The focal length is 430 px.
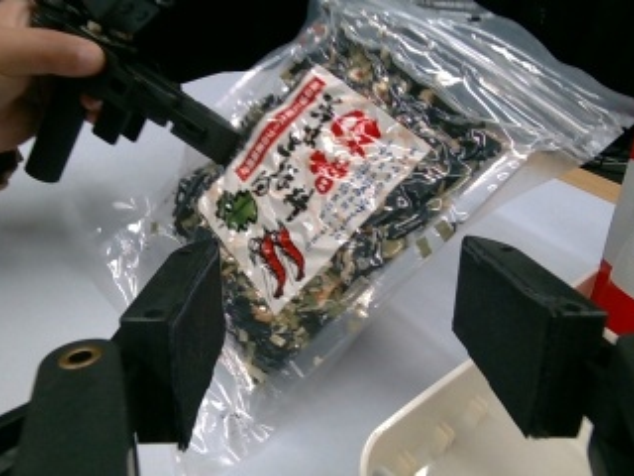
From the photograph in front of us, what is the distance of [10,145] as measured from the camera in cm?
29.6

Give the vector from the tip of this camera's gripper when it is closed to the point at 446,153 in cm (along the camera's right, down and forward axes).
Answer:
(6.0, -4.9, 10.6)

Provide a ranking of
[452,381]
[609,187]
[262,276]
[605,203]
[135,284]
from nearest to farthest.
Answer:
[452,381], [262,276], [135,284], [605,203], [609,187]

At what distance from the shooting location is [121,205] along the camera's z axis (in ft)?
1.248

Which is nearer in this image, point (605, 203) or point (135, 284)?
point (135, 284)

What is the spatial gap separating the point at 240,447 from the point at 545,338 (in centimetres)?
19.1

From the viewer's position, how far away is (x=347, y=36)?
10.29 inches

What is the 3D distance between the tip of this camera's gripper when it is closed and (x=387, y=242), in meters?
0.113

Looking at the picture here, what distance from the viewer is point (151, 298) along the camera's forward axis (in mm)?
73

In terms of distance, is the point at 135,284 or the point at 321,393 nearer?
the point at 321,393

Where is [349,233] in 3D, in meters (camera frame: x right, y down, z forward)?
(0.017, -0.003, 0.231)

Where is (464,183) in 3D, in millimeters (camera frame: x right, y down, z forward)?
(71, -26, 210)

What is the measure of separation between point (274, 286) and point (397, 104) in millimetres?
123

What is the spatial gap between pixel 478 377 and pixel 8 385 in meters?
0.262

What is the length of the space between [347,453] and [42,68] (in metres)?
0.271

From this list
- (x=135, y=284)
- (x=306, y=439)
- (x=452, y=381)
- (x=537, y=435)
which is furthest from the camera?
(x=135, y=284)

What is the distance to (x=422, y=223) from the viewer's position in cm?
21.4

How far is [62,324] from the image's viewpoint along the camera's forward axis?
0.279 metres

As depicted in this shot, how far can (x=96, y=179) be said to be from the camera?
16.17 inches

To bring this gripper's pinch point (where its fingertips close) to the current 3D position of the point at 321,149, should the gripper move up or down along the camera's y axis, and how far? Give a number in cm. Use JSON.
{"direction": "up", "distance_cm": 5.8}

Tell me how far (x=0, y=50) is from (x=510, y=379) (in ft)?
0.972

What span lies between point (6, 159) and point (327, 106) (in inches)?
9.52

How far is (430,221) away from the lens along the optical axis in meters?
0.213

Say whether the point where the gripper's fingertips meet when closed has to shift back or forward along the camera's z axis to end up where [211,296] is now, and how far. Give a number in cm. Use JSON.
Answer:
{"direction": "back", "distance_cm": 2.6}

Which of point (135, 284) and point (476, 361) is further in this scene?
point (135, 284)

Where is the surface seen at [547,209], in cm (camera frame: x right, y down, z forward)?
(20.2, -2.5, 38.2)

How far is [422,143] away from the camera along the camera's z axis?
8.89 inches
